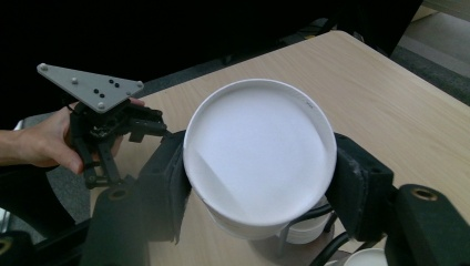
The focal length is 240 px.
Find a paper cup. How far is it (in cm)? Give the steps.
Location: (259, 143)
Edge pixels: (199, 195), (319, 110)
Span in the image = √((319 - 199)² + (195 - 110)²) = 147 px
True span ≈ 5.2 cm
Depth = focal length · true span / span in the image = 240 · 5.2 / 147 = 8.5 cm
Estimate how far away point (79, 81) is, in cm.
23.4
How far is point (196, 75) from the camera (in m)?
1.510
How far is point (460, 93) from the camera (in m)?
1.178
